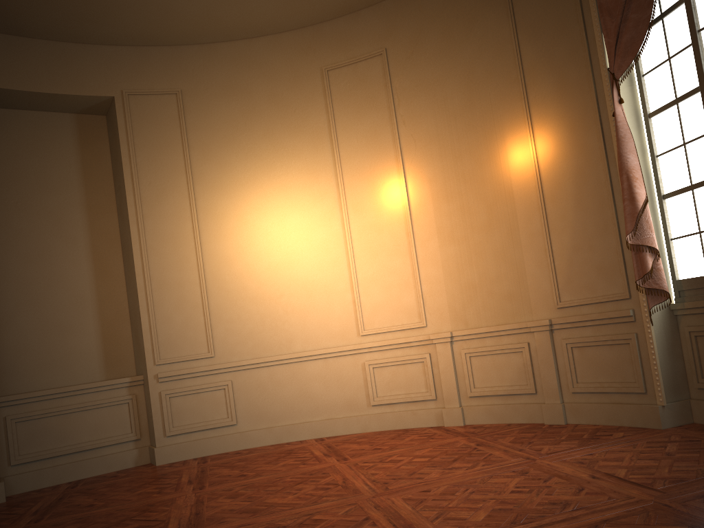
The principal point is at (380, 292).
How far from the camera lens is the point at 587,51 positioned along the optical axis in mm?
4679

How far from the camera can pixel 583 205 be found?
16.0ft

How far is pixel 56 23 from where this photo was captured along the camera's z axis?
570cm

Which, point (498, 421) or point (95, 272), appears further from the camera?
point (95, 272)

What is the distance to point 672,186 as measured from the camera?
4.44 metres

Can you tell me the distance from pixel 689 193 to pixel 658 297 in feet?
2.50

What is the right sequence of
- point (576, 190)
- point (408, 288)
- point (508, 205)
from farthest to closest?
1. point (408, 288)
2. point (508, 205)
3. point (576, 190)

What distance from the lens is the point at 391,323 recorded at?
6100mm

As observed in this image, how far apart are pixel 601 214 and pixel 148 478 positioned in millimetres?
4398

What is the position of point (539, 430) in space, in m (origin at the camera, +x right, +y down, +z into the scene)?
(1.31, 1.14, 5.02)

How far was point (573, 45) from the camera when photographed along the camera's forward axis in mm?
4812

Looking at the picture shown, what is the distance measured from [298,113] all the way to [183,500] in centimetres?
398

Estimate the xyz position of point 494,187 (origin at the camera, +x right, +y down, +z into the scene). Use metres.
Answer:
(1.04, -0.95, 5.51)

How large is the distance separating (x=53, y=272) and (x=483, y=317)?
14.2 ft

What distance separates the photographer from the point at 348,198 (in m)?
6.26

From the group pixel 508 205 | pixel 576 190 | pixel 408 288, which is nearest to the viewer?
pixel 576 190

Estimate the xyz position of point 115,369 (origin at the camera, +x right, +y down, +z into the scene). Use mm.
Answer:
(-2757, 807, 6358)

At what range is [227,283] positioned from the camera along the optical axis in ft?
20.7

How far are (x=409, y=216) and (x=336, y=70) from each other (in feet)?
5.76

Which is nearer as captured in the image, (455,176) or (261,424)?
(455,176)

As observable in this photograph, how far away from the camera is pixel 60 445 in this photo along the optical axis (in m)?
5.76

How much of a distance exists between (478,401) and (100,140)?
483 centimetres

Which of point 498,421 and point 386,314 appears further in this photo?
point 386,314
